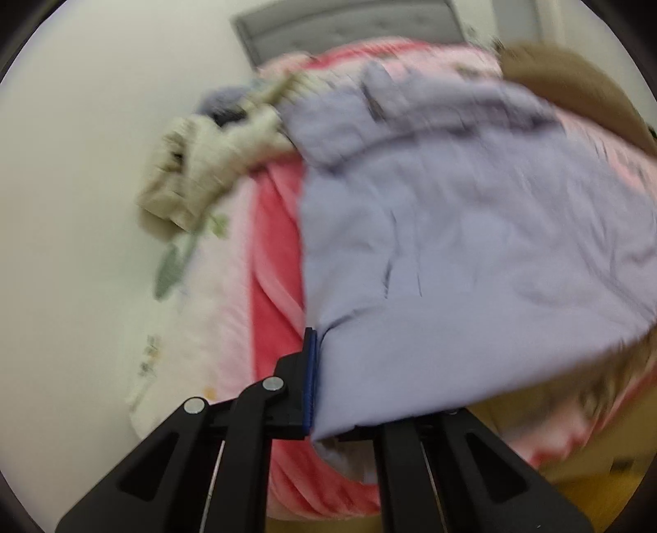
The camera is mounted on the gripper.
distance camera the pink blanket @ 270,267 291 mm
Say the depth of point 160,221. 490 mm
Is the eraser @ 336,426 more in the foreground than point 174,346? Eraser not found
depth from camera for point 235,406 67 mm
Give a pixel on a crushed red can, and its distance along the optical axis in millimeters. Can't see any crushed red can
